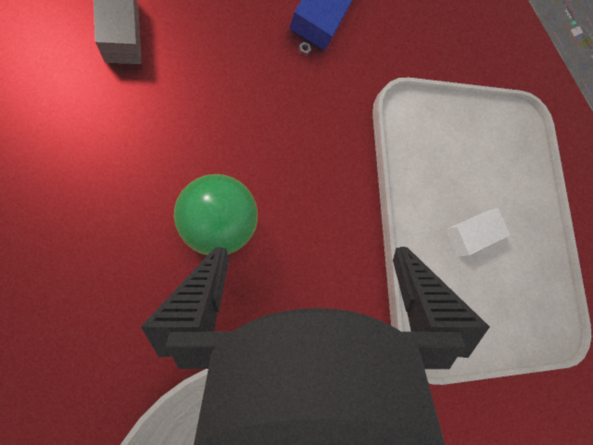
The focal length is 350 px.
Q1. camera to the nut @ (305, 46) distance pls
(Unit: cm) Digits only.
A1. 31.6

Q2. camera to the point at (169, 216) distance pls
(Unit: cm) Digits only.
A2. 26.3

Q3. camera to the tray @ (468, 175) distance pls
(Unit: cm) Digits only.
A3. 33.5

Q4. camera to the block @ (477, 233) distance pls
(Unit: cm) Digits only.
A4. 30.8

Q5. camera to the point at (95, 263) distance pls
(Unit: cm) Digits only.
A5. 24.5

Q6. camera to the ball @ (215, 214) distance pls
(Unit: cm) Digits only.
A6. 21.6

